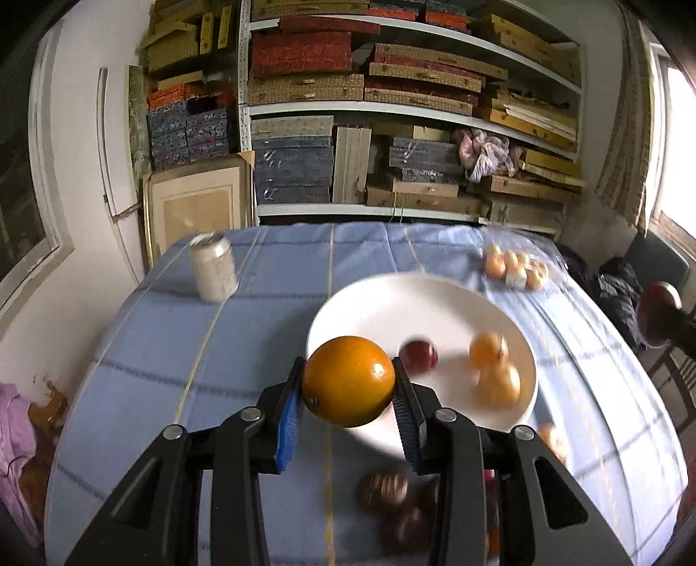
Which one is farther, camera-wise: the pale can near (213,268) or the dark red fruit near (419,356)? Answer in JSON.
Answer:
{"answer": "pale can"}
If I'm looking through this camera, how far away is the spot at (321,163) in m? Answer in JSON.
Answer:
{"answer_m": 1.169}
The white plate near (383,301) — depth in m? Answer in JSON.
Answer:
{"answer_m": 0.350}
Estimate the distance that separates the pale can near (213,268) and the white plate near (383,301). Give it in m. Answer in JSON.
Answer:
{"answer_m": 0.235}
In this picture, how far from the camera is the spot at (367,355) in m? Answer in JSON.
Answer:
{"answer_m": 0.100}
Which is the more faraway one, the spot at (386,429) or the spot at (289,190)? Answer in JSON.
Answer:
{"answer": "spot at (289,190)"}
